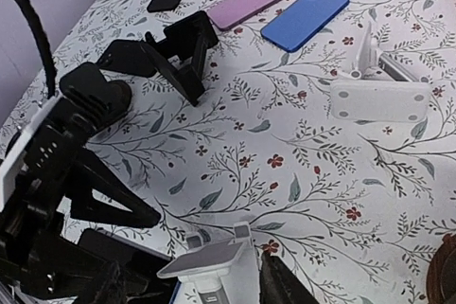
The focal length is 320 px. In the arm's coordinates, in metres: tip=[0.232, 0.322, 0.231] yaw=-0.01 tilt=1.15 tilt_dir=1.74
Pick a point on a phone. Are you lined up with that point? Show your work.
Phone: at (292, 28)
Where the gripper would land if it went straight down: (283, 302)
Error right in the image ≈ 0.079 m
Error up in the image ≈ 0.345 m
Image right, in the arm's axes = (cos(yaw), sin(yaw)) = (cos(-0.01), sin(-0.01)) = (1.000, -0.010)
Image up, in the arm's axes = (-sin(yaw), cos(yaw)) = (0.010, 1.000)
Move = error right * image right + error up * image up = 0.079 * (1.000, -0.010) + 0.345 * (0.010, 1.000) = (0.082, 0.344) m
New position = tip + move = (0.232, 0.322) + (0.082, 0.344) = (0.314, 0.666) m
Distance to move = sqrt(0.082^2 + 0.344^2) = 0.354 m
Lined up (within 0.02 m)? 0.354 >= 0.02, so no
